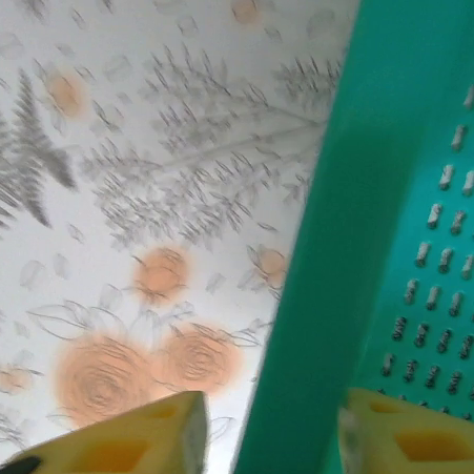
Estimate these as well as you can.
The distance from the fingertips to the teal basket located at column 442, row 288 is 8.3cm.
